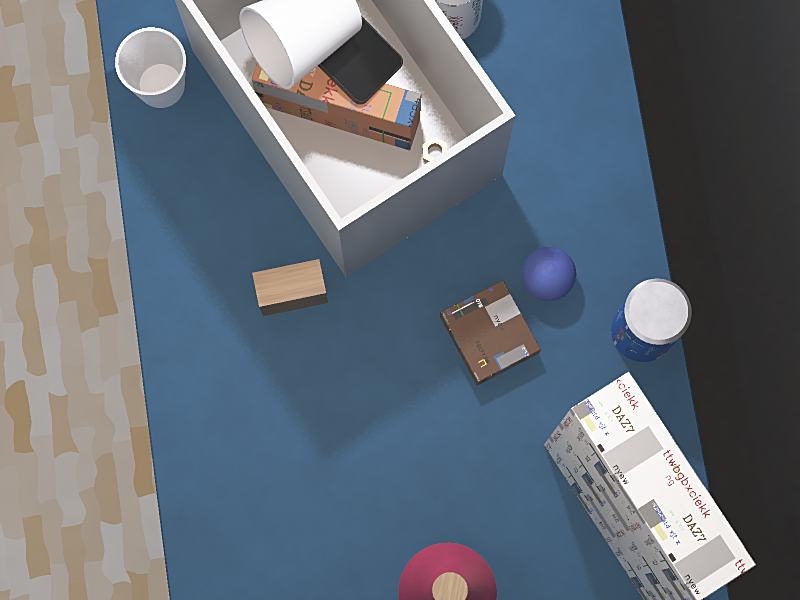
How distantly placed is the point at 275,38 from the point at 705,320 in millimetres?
783

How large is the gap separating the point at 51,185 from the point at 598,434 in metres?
1.235

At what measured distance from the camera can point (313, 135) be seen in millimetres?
1896

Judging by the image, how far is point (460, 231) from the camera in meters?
1.879

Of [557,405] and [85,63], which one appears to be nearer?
[557,405]

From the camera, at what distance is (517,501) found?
1.826 metres

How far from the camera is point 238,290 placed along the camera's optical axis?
1867mm

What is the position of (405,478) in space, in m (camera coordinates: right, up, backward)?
(0.006, -0.184, -1.830)

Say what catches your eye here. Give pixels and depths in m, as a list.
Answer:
- cup (152,66): 1.909 m

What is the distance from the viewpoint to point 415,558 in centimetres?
158.0

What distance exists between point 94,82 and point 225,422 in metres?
0.887

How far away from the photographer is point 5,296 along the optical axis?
250.6 centimetres

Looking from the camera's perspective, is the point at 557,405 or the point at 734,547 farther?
the point at 557,405

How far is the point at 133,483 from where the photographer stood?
8.061 ft

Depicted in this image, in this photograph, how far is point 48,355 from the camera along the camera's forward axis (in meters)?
2.491

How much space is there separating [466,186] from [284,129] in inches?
8.42

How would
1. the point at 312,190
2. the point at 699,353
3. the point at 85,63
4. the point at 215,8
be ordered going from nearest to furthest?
the point at 312,190, the point at 215,8, the point at 699,353, the point at 85,63

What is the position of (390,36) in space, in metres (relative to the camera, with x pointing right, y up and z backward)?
(-0.010, 0.285, -1.917)
